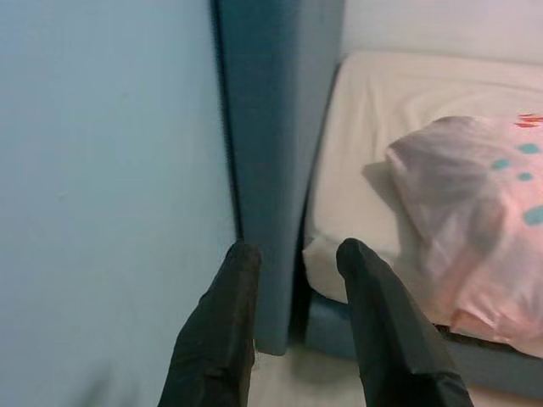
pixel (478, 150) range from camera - 512 millimetres
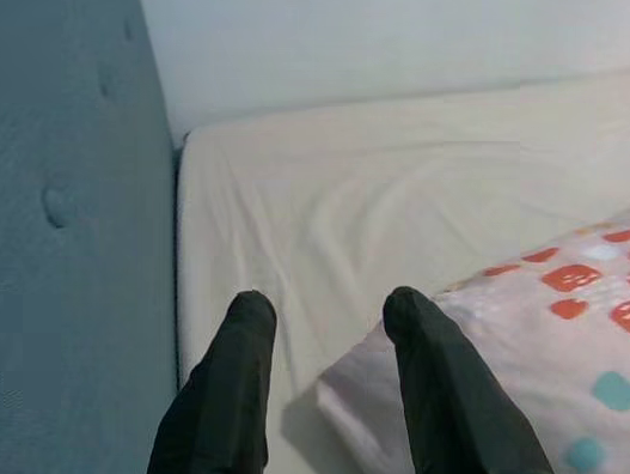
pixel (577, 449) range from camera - 304 millimetres
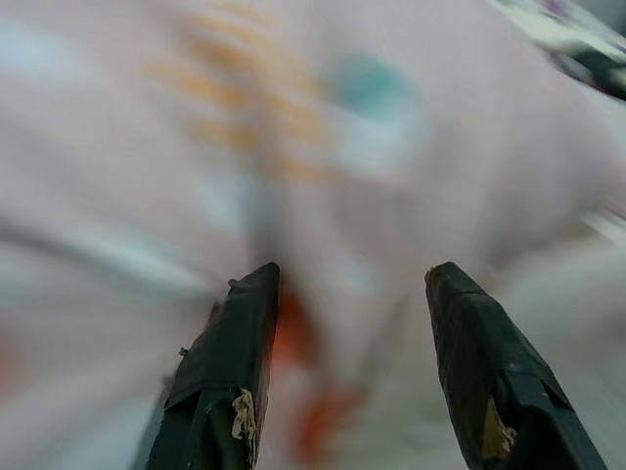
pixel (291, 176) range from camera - 95 millimetres
